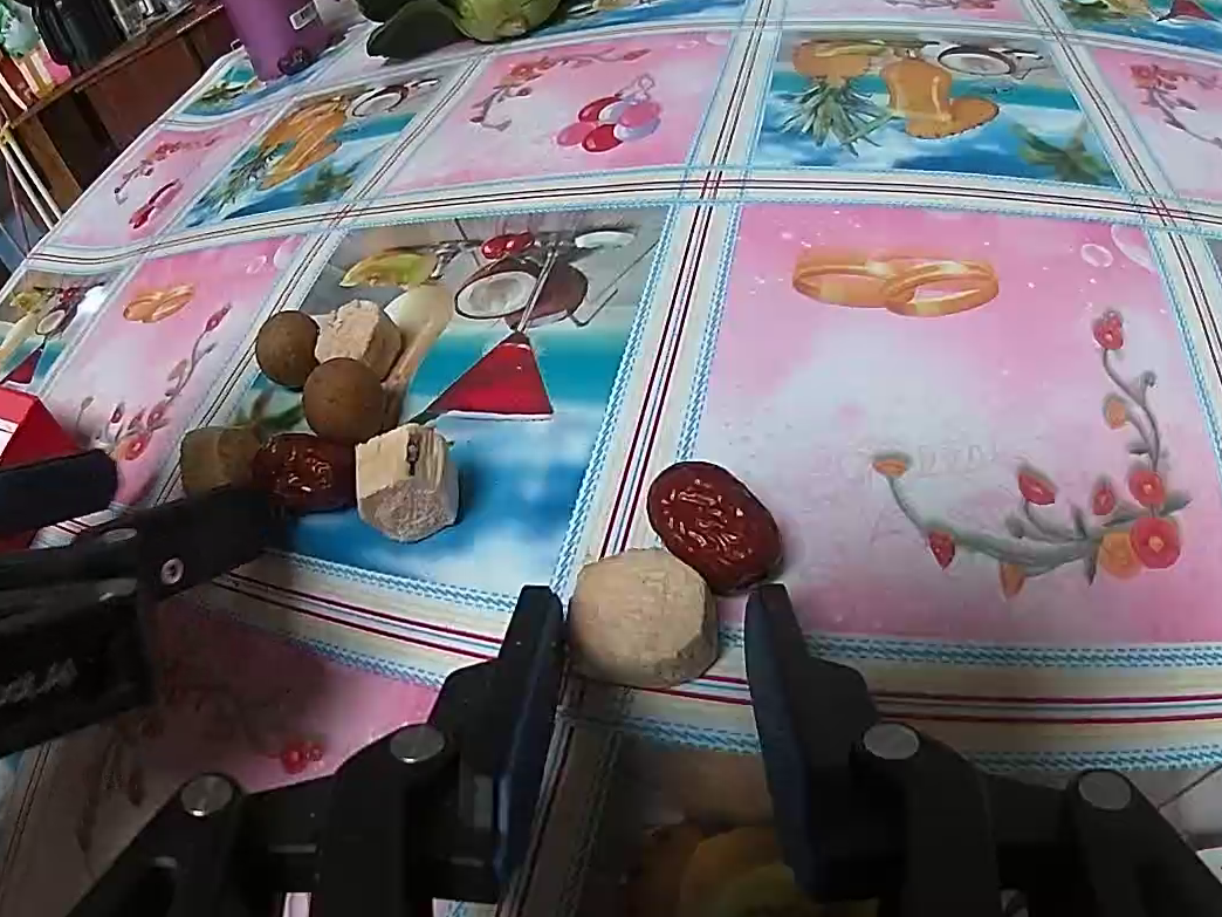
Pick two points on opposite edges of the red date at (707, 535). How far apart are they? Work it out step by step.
Actual size ≈ 1.8 cm
Endpoints: (682, 561), (751, 492)
Size in pixels = √((751 − 682)² + (561 − 492)²) = 98 px
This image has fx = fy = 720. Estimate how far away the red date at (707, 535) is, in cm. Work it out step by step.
Distance = focal length × actual size / size in pixels = 720 × 1.8 / 98 = 13.2 cm
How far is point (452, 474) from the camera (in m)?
0.153
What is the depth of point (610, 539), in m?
0.146
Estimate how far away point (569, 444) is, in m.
0.164
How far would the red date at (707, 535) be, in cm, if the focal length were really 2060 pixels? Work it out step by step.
Distance = focal length × actual size / size in pixels = 2060 × 1.8 / 98 = 37.8 cm
